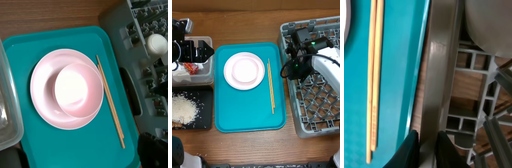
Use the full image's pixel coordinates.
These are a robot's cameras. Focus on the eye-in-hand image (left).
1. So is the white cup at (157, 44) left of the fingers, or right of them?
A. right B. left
A
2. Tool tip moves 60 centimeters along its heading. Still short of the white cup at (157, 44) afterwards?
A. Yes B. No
B
